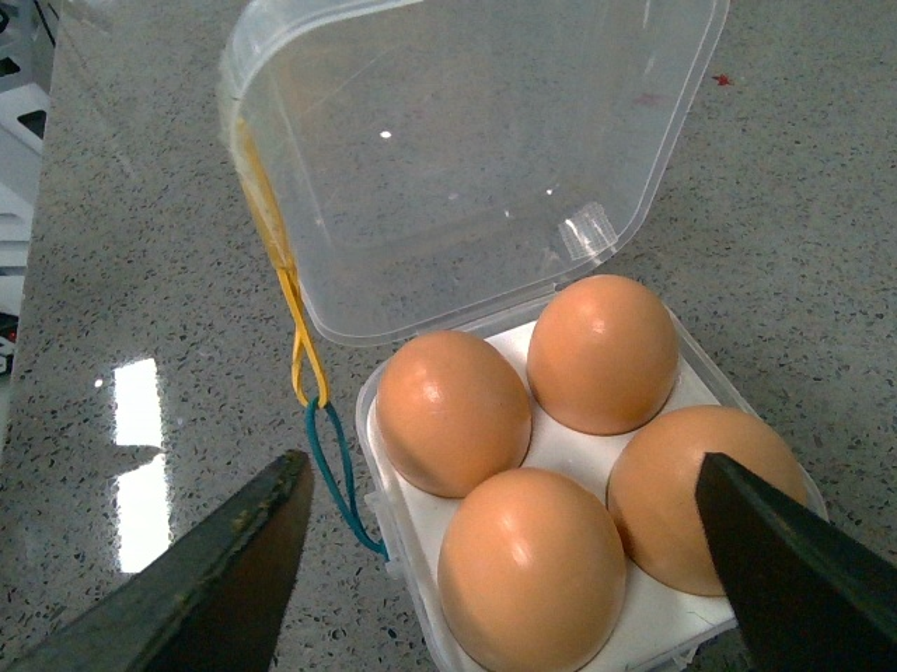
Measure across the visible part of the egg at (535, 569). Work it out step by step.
True size ≈ 4.0 cm
Endpoints: (437, 569), (627, 569)
Size in the image = 627 - 437 = 190 px
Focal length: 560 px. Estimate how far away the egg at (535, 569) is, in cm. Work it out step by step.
Depth = focal length × true size / size in the image = 560 × 4.0 / 190 = 11.8 cm
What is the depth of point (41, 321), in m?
0.241
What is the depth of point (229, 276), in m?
0.248
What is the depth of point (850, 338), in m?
0.205
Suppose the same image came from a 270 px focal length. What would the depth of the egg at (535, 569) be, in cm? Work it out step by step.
Depth = focal length × true size / size in the image = 270 × 4.0 / 190 = 5.7 cm
